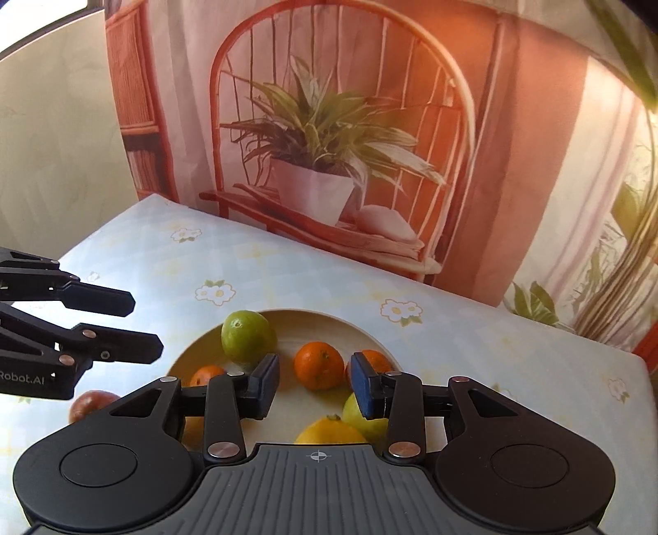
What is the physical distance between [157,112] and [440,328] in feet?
1.983

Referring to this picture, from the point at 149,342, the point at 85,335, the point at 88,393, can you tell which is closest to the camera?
the point at 85,335

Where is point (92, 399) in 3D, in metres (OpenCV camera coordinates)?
(-0.158, 0.079, 0.166)

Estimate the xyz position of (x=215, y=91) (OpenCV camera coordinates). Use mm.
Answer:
(-159, -314, 400)

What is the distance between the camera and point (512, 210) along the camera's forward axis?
322 mm

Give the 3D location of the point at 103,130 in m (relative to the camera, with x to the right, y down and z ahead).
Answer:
(-0.625, -0.465, 0.660)

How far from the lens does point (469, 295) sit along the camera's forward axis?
0.436 metres

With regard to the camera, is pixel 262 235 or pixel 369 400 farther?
pixel 262 235

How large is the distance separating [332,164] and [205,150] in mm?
256

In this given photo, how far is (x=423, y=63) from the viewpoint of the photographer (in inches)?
10.09

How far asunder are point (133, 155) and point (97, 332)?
2.127 feet

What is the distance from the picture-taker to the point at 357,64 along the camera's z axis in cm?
28.8

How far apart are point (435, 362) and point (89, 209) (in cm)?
105.6

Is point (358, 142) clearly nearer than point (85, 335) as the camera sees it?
No

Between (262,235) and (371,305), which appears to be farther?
(262,235)

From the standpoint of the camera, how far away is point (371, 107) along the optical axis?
320 millimetres

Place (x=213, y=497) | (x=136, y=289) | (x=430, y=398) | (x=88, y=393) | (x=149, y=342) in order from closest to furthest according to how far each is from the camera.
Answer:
(x=213, y=497), (x=430, y=398), (x=149, y=342), (x=88, y=393), (x=136, y=289)

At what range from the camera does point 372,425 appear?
0.177 meters

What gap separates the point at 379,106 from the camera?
0.314 meters

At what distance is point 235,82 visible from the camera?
14.70 inches

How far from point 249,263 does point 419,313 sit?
0.666 feet

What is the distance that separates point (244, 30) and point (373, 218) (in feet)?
1.098

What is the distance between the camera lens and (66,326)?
0.279 metres
